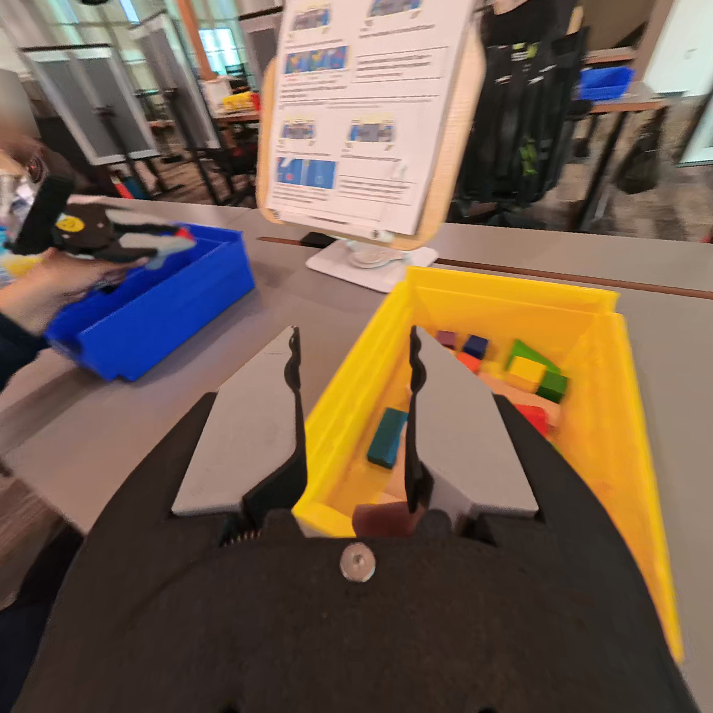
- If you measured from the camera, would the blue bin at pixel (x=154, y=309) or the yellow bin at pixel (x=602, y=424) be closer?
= yellow bin
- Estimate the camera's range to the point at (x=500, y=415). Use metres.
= 0.084
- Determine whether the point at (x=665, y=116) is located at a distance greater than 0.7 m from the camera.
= Yep
